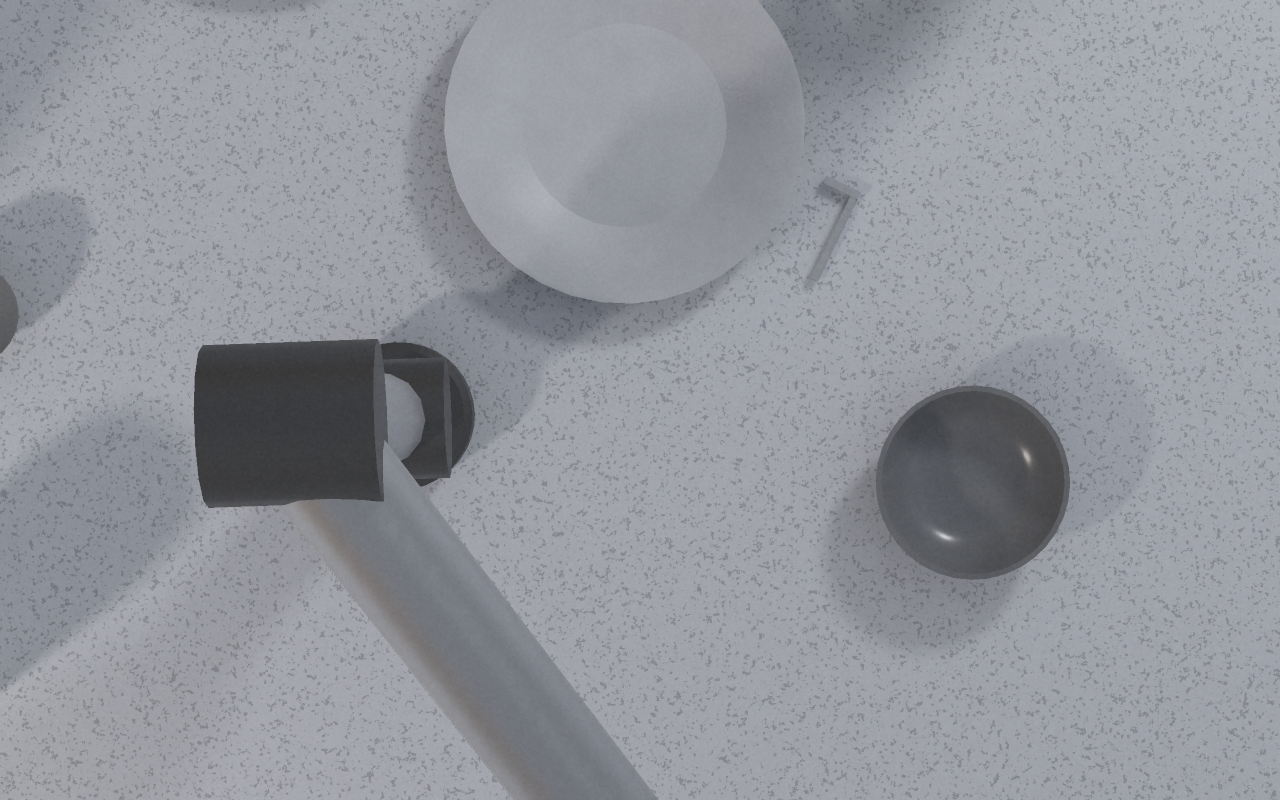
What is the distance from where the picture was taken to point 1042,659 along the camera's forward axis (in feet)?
5.703

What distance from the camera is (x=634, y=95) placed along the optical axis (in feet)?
5.677

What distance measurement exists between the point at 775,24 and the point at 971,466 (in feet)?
0.869

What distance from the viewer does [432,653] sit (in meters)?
1.224

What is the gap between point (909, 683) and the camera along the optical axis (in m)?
1.738

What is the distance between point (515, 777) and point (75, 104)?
625 mm

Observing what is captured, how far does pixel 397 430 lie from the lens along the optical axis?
140.6 centimetres

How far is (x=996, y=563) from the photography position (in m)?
1.717

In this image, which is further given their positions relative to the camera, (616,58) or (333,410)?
(616,58)

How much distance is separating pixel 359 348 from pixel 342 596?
22.80 inches

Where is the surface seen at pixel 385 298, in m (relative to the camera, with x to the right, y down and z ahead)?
(-0.140, -0.056, 1.736)

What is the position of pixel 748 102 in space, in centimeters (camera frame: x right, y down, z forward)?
(5.9, -16.3, 172.5)

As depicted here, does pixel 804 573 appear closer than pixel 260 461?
No

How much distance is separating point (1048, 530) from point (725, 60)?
1.021 feet

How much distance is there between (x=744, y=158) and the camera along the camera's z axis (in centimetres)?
172.6

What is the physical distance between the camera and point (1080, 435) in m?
1.737

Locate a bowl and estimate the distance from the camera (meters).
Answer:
[972, 482], 1.733 meters
